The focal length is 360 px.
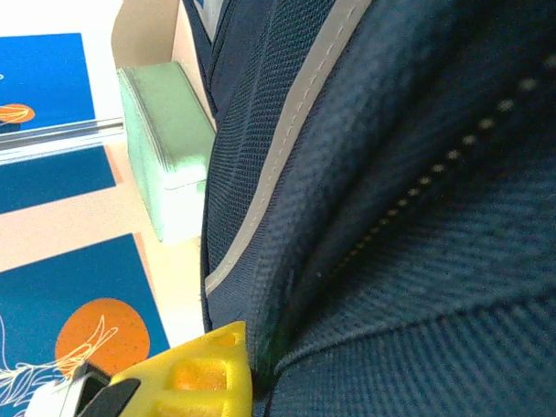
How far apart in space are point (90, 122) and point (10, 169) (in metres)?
0.176

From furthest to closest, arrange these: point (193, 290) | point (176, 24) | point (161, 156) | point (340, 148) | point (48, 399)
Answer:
point (193, 290), point (176, 24), point (161, 156), point (48, 399), point (340, 148)

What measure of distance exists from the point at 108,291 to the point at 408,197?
2.397 ft

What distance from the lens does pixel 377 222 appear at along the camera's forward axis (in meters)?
0.069

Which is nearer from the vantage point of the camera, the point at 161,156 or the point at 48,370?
the point at 161,156

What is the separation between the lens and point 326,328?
71 millimetres

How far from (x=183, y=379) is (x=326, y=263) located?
0.036 meters

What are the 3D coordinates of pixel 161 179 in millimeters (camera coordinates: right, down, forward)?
(-160, -39, 489)

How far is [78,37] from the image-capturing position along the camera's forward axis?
0.537 meters

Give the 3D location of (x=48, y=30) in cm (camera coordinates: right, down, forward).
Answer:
(-33.1, -25.6, 50.6)

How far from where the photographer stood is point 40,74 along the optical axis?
57.8cm

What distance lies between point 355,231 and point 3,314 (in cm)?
75.8

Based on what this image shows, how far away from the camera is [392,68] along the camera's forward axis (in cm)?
5.6

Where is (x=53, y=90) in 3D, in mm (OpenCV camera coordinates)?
(-400, -209, 626)

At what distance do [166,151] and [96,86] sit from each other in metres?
0.308

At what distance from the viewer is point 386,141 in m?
0.061

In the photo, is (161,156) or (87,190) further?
(87,190)

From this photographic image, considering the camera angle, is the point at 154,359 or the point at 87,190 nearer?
the point at 154,359

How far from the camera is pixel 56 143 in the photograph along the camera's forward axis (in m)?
0.717

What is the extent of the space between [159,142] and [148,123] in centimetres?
3.5

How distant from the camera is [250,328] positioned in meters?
0.079

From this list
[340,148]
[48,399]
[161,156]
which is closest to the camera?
[340,148]

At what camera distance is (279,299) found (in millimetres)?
76
